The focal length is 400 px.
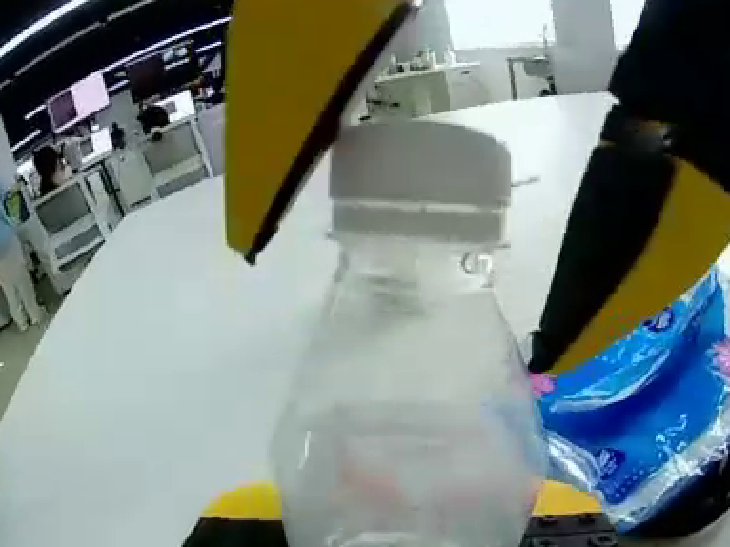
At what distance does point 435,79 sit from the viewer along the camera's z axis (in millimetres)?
3157

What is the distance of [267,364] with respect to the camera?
0.958 ft

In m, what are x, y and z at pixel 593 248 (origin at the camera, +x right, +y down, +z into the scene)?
(0.038, -0.005, 0.060)

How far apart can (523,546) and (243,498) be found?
6.8 centimetres

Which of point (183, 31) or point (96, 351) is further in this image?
point (183, 31)

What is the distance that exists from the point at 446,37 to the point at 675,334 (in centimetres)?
468.7

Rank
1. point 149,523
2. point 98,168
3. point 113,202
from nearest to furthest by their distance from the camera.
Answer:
point 149,523 → point 98,168 → point 113,202

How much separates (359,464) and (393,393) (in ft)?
0.044

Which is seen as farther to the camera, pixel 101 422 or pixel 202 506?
pixel 101 422

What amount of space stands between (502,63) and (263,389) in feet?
12.353

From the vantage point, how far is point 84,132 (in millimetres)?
2704

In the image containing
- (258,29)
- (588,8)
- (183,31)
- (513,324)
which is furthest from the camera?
(183,31)

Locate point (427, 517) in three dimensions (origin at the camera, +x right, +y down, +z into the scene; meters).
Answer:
(0.010, 0.039, 0.056)

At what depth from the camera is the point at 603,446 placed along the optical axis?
131 mm

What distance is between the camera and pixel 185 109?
9.733 feet

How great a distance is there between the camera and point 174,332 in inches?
14.38

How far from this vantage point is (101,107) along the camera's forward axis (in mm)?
2615

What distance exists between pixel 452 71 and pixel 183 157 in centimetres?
221.4

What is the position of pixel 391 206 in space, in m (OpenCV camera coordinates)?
(0.004, -0.011, 0.063)

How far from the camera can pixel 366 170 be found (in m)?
0.063

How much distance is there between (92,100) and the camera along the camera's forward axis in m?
2.556

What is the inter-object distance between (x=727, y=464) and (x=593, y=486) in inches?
2.77

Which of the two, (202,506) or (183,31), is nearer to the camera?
(202,506)
